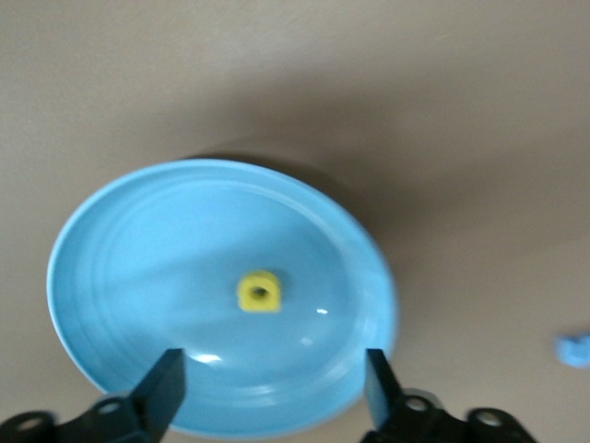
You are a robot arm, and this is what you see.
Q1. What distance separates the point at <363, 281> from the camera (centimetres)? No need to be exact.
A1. 20 centimetres

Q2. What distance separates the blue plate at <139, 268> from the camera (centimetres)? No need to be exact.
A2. 21 centimetres

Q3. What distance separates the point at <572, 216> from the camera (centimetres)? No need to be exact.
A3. 21 centimetres

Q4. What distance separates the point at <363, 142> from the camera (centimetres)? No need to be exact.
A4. 19 centimetres

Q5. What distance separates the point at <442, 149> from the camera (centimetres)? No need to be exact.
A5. 19 centimetres

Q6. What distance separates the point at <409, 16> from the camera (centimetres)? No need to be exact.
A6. 17 centimetres

